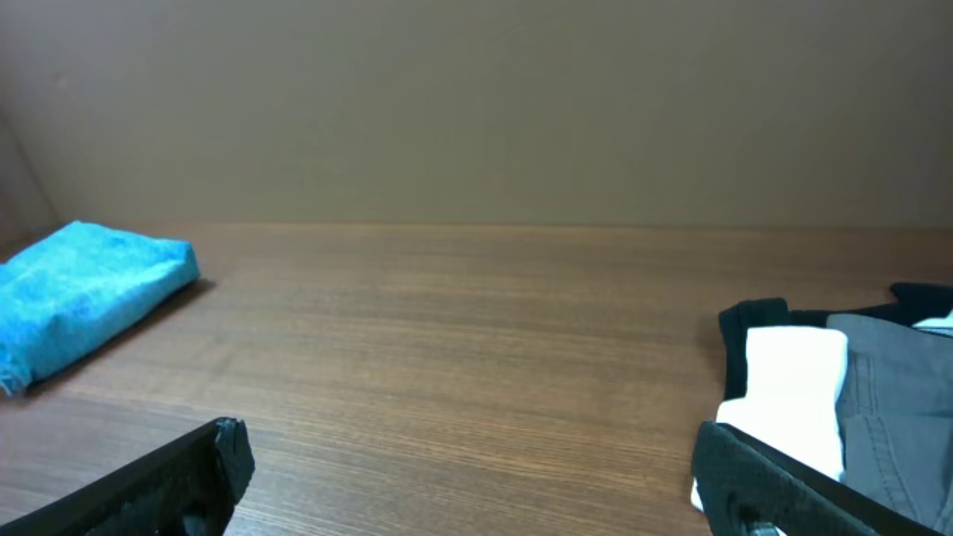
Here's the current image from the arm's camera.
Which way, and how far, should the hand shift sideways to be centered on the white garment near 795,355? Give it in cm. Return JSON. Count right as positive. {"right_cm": 21.1}
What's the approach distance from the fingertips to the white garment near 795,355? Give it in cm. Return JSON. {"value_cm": 19.1}
